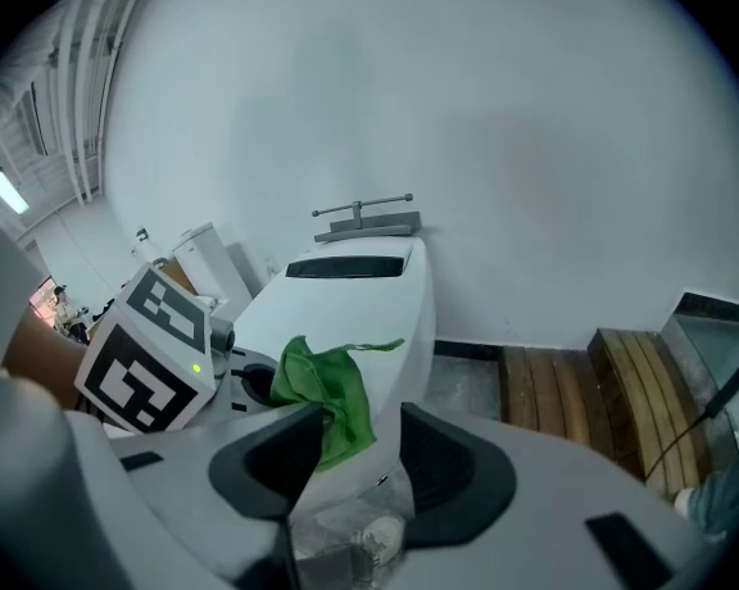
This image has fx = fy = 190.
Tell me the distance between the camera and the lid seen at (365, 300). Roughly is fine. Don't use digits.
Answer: Three hundred twenty-six millimetres
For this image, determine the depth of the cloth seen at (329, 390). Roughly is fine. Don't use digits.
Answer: One hundred forty-three millimetres
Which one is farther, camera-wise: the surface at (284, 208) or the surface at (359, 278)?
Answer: The surface at (284, 208)
